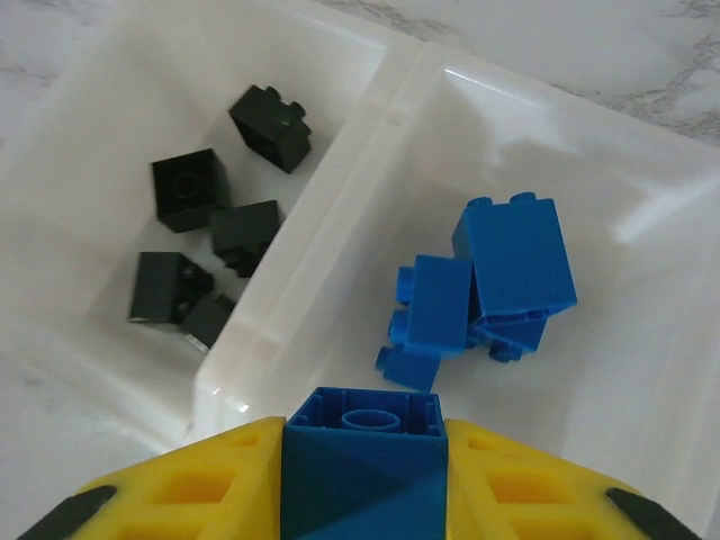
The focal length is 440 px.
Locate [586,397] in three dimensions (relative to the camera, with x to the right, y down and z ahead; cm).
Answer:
(8.3, 4.6, 16.1)

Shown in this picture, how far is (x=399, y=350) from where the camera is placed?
0.575 ft

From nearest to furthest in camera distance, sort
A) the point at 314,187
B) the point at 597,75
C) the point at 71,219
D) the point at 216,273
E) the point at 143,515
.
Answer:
the point at 143,515 → the point at 314,187 → the point at 71,219 → the point at 216,273 → the point at 597,75

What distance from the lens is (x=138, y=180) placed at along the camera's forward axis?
21.5cm

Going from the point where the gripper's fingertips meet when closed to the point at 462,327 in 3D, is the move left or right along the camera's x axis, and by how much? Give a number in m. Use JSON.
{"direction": "right", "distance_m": 0.033}

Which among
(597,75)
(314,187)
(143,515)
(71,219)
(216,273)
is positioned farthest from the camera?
(597,75)

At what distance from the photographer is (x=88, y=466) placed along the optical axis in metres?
0.203

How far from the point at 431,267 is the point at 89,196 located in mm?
152

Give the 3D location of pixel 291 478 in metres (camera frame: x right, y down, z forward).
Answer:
(-0.012, 0.037, 0.080)

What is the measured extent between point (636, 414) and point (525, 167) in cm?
10.0

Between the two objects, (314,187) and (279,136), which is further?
(279,136)

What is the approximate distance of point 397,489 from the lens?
3.14 inches

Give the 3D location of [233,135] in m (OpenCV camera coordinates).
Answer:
(-0.069, -0.076, 0.242)

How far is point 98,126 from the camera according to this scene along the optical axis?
0.595ft

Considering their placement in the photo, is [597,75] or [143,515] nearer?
[143,515]

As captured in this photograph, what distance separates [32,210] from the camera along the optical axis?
171mm

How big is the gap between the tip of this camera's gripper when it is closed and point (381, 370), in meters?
0.084

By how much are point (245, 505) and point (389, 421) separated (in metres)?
0.043

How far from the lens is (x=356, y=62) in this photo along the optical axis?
0.575ft

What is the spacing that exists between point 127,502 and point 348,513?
0.038 meters

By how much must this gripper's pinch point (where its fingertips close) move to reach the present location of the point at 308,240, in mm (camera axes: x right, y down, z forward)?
(-17, -47, 49)

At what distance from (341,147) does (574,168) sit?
90mm

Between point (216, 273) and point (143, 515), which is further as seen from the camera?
point (216, 273)

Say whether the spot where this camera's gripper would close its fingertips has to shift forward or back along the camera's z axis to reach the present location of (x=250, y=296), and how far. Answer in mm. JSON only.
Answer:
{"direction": "forward", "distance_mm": 45}

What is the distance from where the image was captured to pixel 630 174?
0.157 m

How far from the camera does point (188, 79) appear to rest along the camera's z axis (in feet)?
0.707

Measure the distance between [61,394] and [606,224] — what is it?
26.6 centimetres
